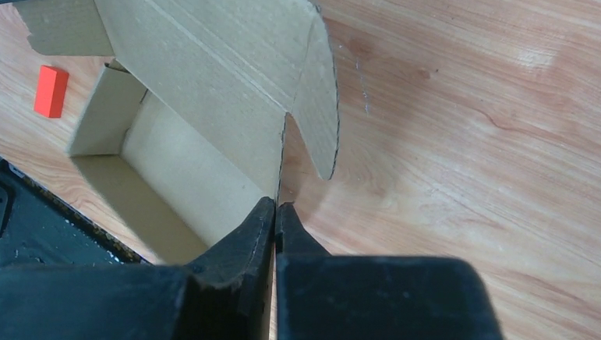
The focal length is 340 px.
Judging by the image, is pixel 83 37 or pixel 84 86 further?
pixel 84 86

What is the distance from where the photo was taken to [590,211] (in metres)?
0.216

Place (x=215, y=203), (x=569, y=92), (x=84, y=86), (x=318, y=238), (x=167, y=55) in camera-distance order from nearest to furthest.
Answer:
(x=167, y=55)
(x=569, y=92)
(x=318, y=238)
(x=215, y=203)
(x=84, y=86)

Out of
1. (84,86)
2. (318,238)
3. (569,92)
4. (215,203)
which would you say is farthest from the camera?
(84,86)

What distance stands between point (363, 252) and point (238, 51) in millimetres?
182

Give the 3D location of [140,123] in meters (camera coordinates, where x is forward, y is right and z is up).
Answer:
(0.315, -0.154, 0.045)

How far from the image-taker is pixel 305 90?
5.10 inches

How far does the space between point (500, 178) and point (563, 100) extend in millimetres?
60

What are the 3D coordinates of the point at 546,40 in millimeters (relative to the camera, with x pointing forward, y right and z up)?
(212, 154, 81)

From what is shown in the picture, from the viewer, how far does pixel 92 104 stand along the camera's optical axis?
27.7 centimetres

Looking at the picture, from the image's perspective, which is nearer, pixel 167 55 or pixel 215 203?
pixel 167 55

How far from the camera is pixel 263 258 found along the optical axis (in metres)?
0.086

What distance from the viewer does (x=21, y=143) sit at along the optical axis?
0.373 m

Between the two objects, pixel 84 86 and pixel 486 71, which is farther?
pixel 84 86

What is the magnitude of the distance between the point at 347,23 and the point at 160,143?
0.197 m

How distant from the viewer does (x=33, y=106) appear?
361 millimetres

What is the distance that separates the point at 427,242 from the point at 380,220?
3.7 cm

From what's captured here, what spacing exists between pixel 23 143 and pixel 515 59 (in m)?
0.486

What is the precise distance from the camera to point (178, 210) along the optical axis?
0.313m

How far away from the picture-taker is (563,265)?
0.223 meters

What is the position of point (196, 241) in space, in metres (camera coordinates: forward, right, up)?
(0.303, -0.095, -0.065)

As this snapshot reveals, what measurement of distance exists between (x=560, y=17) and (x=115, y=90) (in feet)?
1.082

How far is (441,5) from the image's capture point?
227mm
